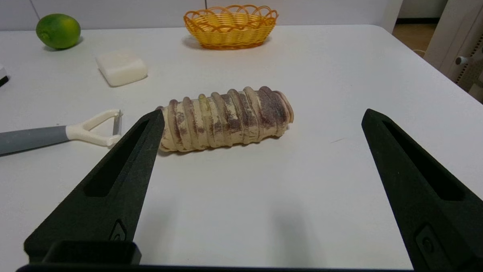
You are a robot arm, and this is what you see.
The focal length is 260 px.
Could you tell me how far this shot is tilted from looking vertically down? 50°
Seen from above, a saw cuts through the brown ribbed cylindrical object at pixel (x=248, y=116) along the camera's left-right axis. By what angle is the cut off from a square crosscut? 81°
